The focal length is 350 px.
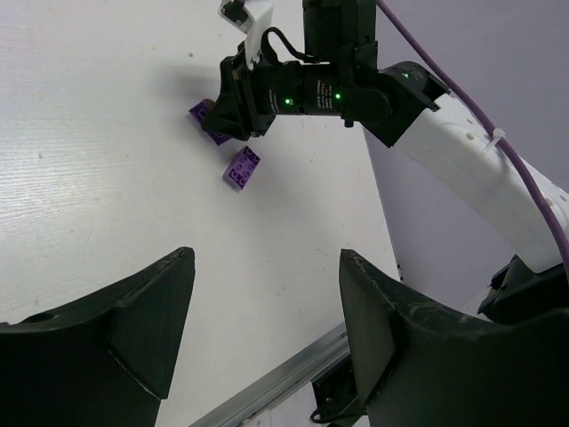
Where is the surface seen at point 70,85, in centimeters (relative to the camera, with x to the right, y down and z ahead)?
(-23.7, -15.0, 39.4)

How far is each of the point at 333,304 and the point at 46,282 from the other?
0.444 m

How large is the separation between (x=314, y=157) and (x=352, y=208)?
0.136 meters

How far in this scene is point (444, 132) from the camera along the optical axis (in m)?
0.315

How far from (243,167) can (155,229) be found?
157 millimetres

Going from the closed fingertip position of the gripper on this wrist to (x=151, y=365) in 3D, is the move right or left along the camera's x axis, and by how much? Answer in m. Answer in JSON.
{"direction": "left", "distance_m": 0.031}

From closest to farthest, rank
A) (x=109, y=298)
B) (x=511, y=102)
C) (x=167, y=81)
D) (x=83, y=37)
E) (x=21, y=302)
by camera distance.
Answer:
(x=109, y=298), (x=21, y=302), (x=83, y=37), (x=167, y=81), (x=511, y=102)

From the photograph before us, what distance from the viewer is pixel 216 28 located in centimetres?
54.3

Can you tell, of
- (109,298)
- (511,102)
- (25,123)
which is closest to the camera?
(109,298)

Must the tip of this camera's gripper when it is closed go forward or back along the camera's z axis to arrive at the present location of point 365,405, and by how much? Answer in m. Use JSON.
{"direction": "back", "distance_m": 0.046}

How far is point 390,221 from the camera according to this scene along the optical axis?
832mm

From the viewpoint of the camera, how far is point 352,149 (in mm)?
732

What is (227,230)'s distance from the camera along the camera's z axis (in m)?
0.503

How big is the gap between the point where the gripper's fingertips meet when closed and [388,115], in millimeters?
241

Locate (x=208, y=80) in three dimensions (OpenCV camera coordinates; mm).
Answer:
(-103, -203, 518)

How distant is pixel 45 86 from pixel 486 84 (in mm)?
696

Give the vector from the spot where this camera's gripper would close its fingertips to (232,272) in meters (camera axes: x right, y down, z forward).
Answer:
(-0.059, 0.063, 0.350)

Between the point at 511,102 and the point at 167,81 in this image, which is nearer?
the point at 167,81

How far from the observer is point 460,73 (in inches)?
26.03

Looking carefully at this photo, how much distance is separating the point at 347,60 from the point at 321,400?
0.505 metres

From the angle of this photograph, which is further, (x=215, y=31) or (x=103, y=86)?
(x=215, y=31)

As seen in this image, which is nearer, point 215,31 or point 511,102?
point 215,31

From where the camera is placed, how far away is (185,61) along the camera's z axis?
49.7cm

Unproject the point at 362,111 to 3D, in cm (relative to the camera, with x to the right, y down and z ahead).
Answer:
(8.5, -10.5, 34.8)

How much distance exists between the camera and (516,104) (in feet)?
2.006

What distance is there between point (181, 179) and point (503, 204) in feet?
1.214

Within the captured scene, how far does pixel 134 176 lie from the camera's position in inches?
16.85
